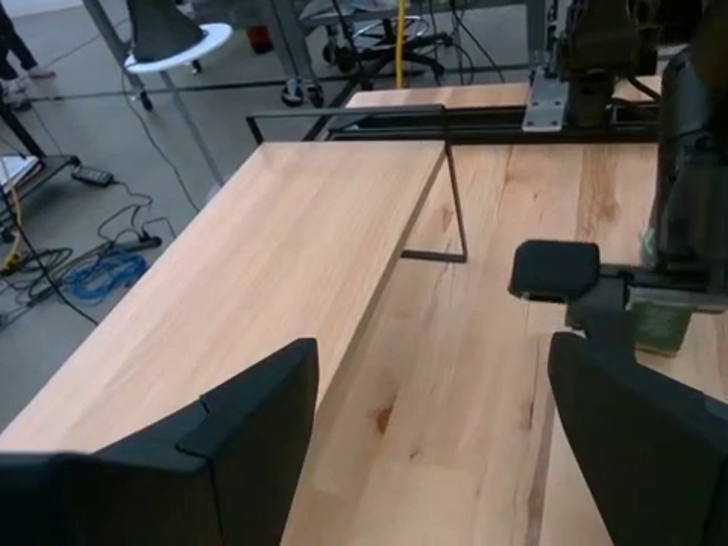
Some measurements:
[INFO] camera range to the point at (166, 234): 219.3 centimetres
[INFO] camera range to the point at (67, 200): 264.9 centimetres
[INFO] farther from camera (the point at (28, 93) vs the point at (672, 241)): the point at (28, 93)
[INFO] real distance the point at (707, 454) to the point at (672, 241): 17.2 centimetres
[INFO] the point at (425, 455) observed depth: 38.4 centimetres
